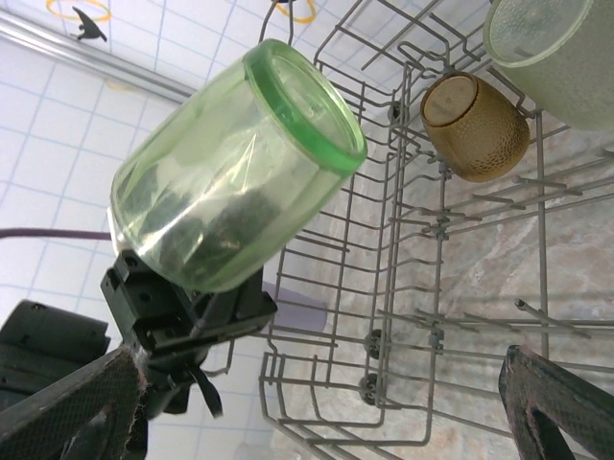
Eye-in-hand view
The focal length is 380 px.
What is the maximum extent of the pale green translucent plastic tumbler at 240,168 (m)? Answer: About 0.11 m.
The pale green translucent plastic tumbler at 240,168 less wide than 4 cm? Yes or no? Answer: No.
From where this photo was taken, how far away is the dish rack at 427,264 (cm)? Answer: About 44 cm.
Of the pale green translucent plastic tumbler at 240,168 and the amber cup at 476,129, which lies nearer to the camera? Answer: The pale green translucent plastic tumbler.
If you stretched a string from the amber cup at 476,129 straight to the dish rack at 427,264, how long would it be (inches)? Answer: About 8 in.
